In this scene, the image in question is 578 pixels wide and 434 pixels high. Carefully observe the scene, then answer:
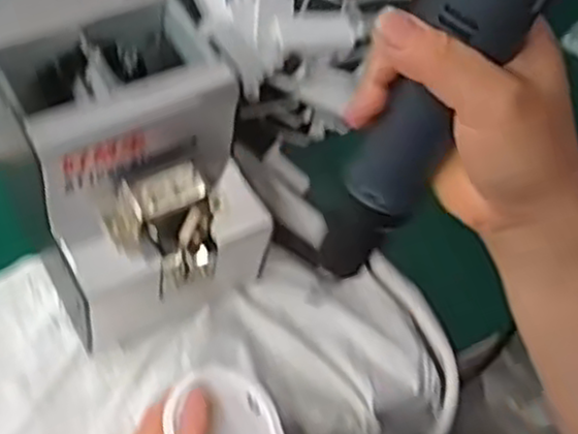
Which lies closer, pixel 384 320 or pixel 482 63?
pixel 482 63

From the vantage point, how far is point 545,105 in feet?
1.104

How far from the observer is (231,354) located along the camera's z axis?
481 millimetres

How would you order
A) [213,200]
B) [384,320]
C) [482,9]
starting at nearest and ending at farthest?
[482,9]
[213,200]
[384,320]

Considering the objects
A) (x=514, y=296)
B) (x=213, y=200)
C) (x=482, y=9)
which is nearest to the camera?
(x=482, y=9)

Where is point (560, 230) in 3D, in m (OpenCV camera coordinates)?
(0.117, 0.006, 0.346)

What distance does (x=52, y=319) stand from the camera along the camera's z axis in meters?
0.479

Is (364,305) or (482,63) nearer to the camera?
(482,63)

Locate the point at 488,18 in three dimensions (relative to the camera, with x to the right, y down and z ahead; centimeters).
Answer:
(8.0, -8.1, 32.1)

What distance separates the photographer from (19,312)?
0.477 m

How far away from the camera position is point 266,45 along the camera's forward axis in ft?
1.957

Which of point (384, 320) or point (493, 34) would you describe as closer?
point (493, 34)

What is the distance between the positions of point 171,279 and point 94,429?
103 mm

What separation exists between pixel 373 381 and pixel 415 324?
51mm

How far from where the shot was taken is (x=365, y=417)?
487 mm

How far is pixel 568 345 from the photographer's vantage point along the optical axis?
1.218ft

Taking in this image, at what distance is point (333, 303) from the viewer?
0.516m

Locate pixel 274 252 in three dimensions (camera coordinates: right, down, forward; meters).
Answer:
(-0.011, 0.025, 0.536)

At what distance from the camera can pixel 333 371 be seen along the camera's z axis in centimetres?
49.5

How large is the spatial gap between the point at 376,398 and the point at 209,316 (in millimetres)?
119

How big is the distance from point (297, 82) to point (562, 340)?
0.306 m

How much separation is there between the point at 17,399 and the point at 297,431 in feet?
0.572

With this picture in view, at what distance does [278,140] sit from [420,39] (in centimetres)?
27.5
